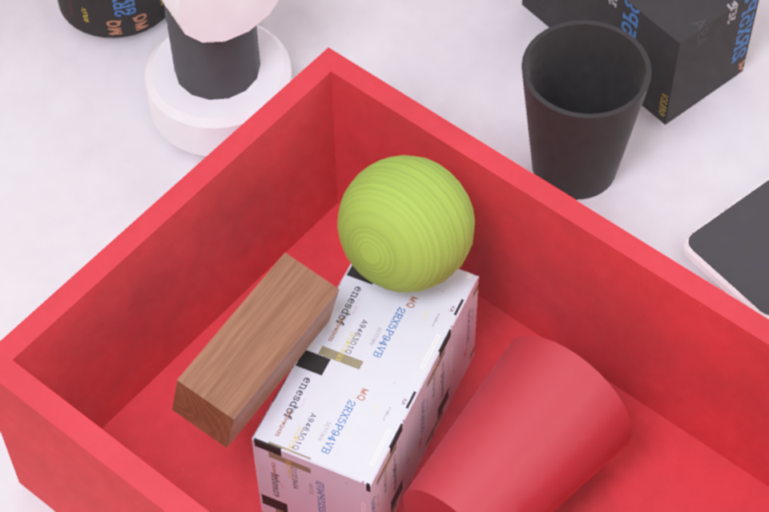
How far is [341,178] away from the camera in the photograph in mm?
1037

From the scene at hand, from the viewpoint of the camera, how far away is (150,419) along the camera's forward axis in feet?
3.205

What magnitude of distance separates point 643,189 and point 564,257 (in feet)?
0.504

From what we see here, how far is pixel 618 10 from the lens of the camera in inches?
42.06

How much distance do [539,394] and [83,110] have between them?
1.223ft

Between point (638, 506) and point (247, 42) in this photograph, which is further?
point (247, 42)

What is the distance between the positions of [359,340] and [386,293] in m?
0.032

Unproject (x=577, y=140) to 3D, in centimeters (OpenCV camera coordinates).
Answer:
(10.8, -6.5, 100.7)

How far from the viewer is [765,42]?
1135 millimetres

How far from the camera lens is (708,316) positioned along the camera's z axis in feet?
2.889

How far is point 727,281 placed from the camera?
1.019m

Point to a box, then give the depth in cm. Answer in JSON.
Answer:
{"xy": [366, 398], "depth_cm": 89.3}

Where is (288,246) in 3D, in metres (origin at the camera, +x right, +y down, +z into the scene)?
(-0.055, -0.006, 1.039)

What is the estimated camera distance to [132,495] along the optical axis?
832 millimetres

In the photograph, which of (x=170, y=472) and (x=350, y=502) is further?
(x=170, y=472)

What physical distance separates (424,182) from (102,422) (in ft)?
0.753

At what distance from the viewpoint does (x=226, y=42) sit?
3.373 feet

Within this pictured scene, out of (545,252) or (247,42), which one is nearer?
(545,252)
